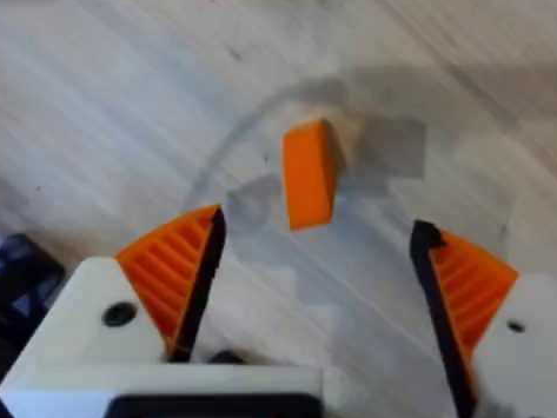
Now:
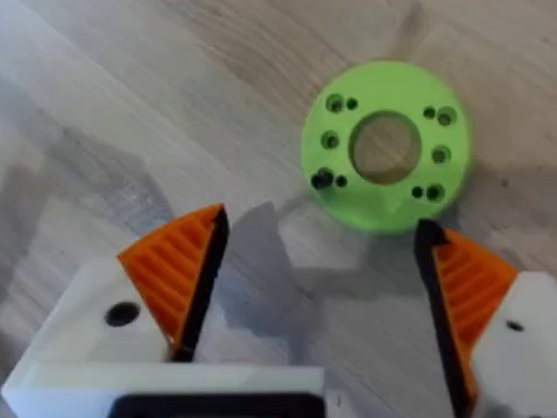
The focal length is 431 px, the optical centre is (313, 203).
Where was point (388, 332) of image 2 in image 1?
[311, 94]
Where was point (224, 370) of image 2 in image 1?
on the gripper
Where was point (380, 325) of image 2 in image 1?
[305, 88]
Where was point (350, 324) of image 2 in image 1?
[277, 87]
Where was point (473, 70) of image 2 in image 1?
out of view
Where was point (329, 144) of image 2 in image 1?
out of view
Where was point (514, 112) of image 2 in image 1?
out of view
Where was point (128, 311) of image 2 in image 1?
on the gripper
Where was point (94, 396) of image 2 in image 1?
on the gripper
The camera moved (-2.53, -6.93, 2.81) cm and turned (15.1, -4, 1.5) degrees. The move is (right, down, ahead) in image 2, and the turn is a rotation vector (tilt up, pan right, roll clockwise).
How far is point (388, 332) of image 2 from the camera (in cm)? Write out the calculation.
Match in image 1: (311, 94)
Lens distortion: small
Without the rotation = (311, 94) rotated by (-15.1, 4, -1.5) degrees = (340, 209)
Disparity in y = 209 − 332 = -123 px
Pixels from centre = 209 − 203 = 6 px
Depth = (focal length × move down − pixels from centre × move ahead) / disparity = (431 × (-6.93) − 6 × 2.81) / (-123) = (-2986.83 − 16.86) / (-123) = -3003.69 / (-123) = 24.4 cm
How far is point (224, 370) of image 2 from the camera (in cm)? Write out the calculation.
Match in image 1: it moves with the camera, so can't triangulate
Depth by eye ≈ 11.9 cm
